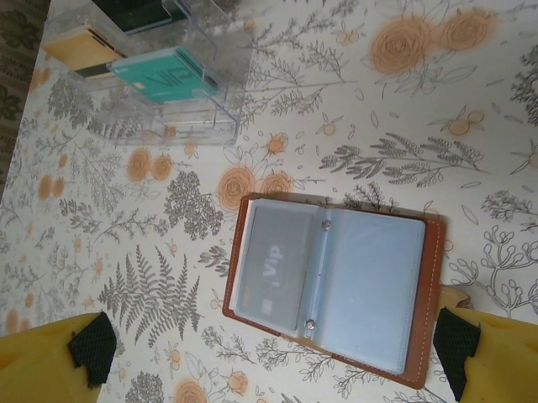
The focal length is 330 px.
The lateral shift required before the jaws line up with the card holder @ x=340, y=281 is 4.7 cm to the right.
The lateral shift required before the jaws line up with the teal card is 9.0 cm to the left.
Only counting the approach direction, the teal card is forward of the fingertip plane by 23.3 cm.
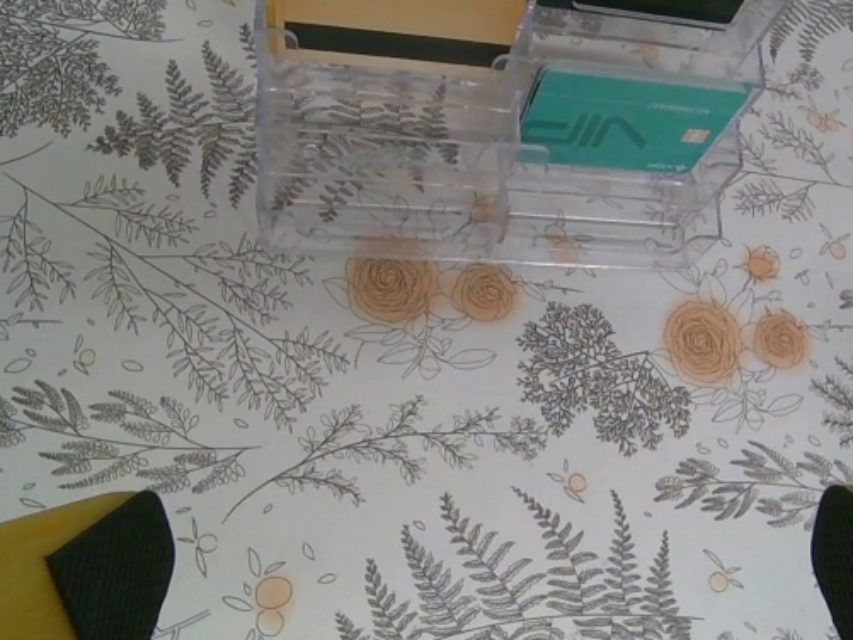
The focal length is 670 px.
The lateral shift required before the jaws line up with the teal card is 4.5 cm to the right.
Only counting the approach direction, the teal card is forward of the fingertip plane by 20.1 cm.
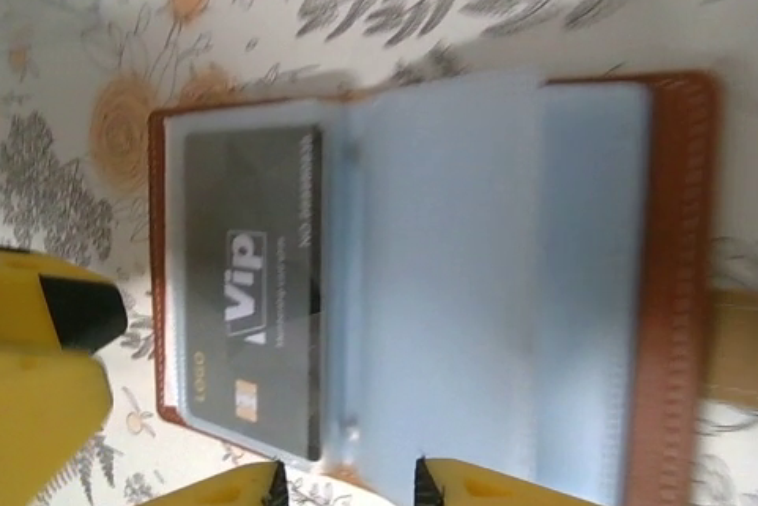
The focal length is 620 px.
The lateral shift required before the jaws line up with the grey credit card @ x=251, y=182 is 2.6 cm to the left.
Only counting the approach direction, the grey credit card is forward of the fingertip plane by 9.2 cm.
